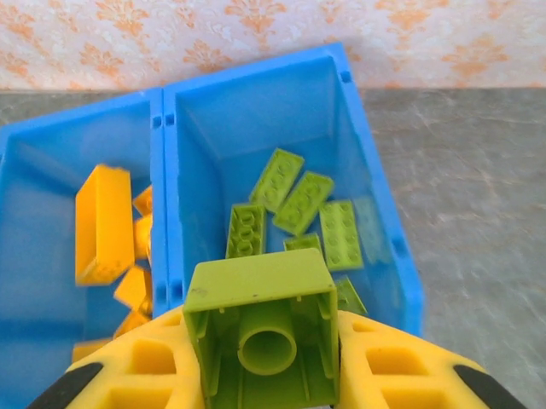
max dimension of the lime-green studded brick at (279, 175) ... 2.4 inches
the lime-green studded brick at (279, 175) span across ... 1.3 inches
the green lego brick at (260, 313) depth from viewpoint ... 2.8 inches
